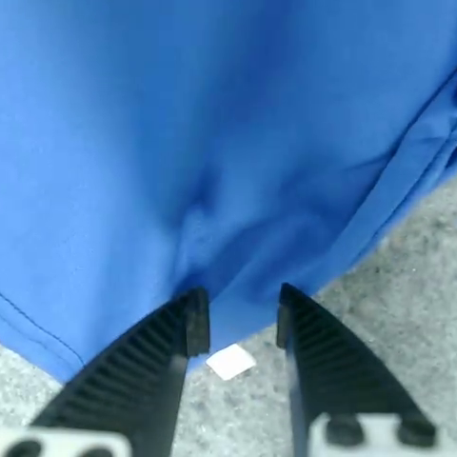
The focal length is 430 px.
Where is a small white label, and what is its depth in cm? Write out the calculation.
Pixel: (230, 362)
Edge pixels: (214, 370), (248, 352)
Size in the image = √((248 − 214)² + (370 − 352)²) = 38 px
Real size ≈ 1.7 cm
Distance from the camera = focal length × real size / size in the image = 430 × 1.7 / 38 = 19.2 cm
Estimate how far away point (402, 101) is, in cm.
12.3
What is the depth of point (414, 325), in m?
0.179
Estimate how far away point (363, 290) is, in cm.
17.1
